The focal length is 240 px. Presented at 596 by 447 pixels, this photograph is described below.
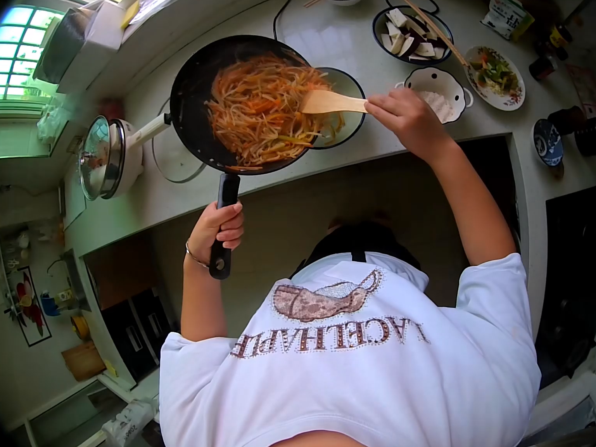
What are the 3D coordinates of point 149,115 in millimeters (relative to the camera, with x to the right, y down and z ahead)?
(-603, -429, 757)

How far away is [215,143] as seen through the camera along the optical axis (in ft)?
1.271

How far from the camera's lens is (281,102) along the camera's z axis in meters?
0.407

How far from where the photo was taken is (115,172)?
58.2 centimetres

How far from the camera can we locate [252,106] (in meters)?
0.391

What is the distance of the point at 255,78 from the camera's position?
0.388 m

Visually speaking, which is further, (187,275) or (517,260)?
(187,275)

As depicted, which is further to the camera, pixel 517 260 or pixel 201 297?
pixel 201 297

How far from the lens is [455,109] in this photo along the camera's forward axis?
1.232 ft

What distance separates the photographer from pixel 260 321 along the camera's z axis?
0.306 meters

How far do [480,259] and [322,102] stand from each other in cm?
35.1

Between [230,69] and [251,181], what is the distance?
10.92 inches

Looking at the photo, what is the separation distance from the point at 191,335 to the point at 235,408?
0.695 feet

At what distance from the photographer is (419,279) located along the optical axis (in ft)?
1.487

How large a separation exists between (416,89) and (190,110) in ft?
1.460

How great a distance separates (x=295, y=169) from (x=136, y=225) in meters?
0.666

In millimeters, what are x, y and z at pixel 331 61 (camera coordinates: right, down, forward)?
(285, -1445, 1767)

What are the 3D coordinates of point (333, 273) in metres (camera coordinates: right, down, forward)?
(0.061, 0.085, 0.402)

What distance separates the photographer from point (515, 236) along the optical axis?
0.453 meters

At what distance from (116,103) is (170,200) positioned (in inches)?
25.70
